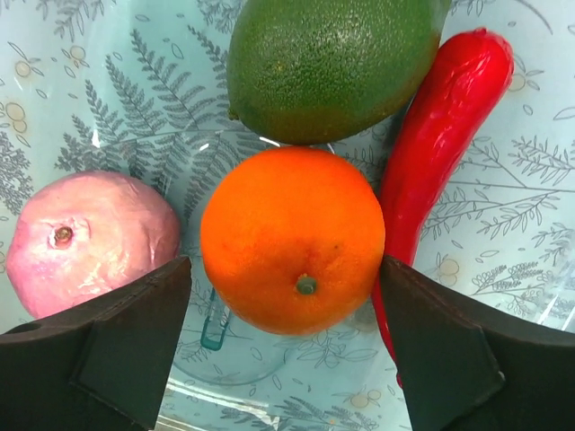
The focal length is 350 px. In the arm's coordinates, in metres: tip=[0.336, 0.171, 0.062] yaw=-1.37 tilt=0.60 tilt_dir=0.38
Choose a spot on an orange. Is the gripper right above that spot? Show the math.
Orange: pixel (292, 231)
Going straight down, the gripper lands at: (284, 264)
Offset right in the image ≈ 0.006 m
Offset up in the image ≈ 0.023 m
Image right, in the arm's axes = (cos(yaw), sin(yaw)) = (cos(-1.37), sin(-1.37)) = (0.199, -0.980)
Image up, in the arm's axes = (-sin(yaw), cos(yaw)) = (0.980, 0.199)
Move = offset right × image right + offset up × image up = 0.006 × (0.199, -0.980) + 0.023 × (0.980, 0.199) = (0.024, -0.001) m
Target = tip + move = (0.336, 0.171) + (0.024, -0.001) = (0.360, 0.170) m
Length of the move = √(0.024² + (-0.001)²) = 0.024 m
Lined up (within 0.02 m)? 0.024 ≥ 0.02, so no
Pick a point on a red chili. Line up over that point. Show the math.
Red chili: pixel (468, 78)
Going straight down, the gripper lands at: (284, 264)
Offset right in the image ≈ 0.067 m
Offset up in the image ≈ 0.074 m
Image right, in the arm's axes = (cos(yaw), sin(yaw)) = (cos(-1.37), sin(-1.37)) = (0.199, -0.980)
Image up, in the arm's axes = (-sin(yaw), cos(yaw)) = (0.980, 0.199)
Move = offset right × image right + offset up × image up = 0.067 × (0.199, -0.980) + 0.074 × (0.980, 0.199) = (0.086, -0.051) m
Target = tip + move = (0.336, 0.171) + (0.086, -0.051) = (0.422, 0.120) m
Length of the move = √(0.086² + (-0.051)²) = 0.100 m
Lined up before the move (within 0.02 m)? 0.100 ≥ 0.02, so no
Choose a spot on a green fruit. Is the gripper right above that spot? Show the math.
Green fruit: pixel (320, 69)
Going straight down, the gripper lands at: (284, 264)
Offset right in the image ≈ 0.013 m
Offset up in the image ≈ 0.075 m
Image right, in the arm's axes = (cos(yaw), sin(yaw)) = (cos(-1.37), sin(-1.37)) = (0.199, -0.980)
Image up, in the arm's axes = (-sin(yaw), cos(yaw)) = (0.980, 0.199)
Move = offset right × image right + offset up × image up = 0.013 × (0.199, -0.980) + 0.075 × (0.980, 0.199) = (0.076, 0.002) m
Target = tip + move = (0.336, 0.171) + (0.076, 0.002) = (0.412, 0.173) m
Length of the move = √(0.076² + 0.002²) = 0.076 m
Lined up (within 0.02 m)? 0.076 ≥ 0.02, so no
